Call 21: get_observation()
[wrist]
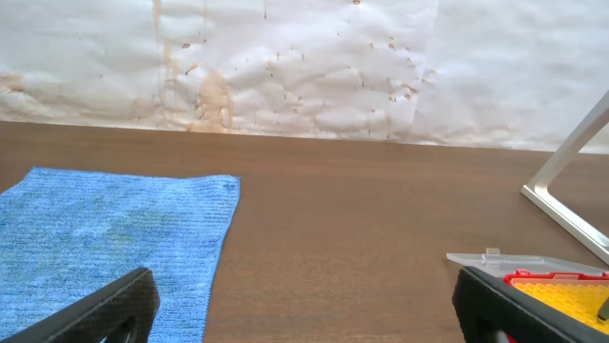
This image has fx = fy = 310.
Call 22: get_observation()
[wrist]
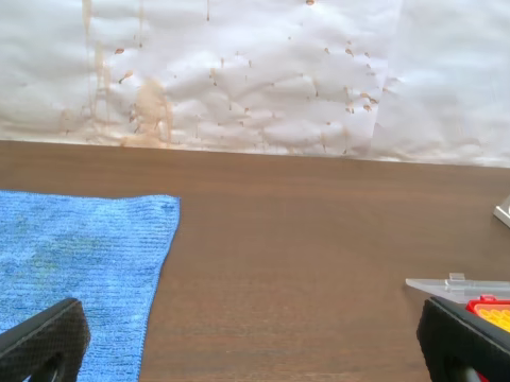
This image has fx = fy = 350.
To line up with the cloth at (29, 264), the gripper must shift left.
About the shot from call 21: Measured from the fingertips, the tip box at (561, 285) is 13 inches away.
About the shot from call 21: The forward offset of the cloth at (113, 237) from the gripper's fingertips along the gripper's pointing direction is 7 inches.
